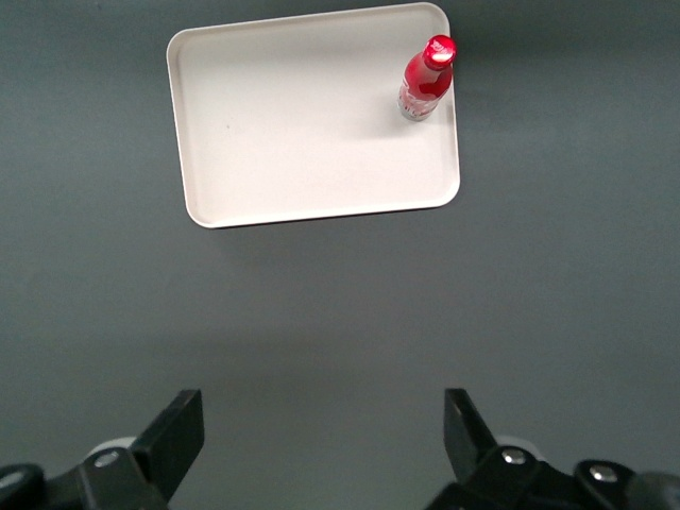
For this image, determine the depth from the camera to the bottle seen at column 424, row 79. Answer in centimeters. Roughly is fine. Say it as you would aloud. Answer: Forty-one centimetres.
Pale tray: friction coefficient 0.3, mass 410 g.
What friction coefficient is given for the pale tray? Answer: The pale tray's friction coefficient is given as 0.3.
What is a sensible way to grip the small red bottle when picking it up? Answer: Gently, around its body
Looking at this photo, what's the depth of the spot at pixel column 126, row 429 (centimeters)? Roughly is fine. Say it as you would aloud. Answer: Fifty-eight centimetres.
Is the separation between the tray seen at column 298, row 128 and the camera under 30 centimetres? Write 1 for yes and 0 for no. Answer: 0
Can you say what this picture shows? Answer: A small red bottle stands on an off-white rectangular tray on a dark grey surface, with two black gripper jaws at the bottom edge.
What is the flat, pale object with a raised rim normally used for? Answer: Holding or carrying items
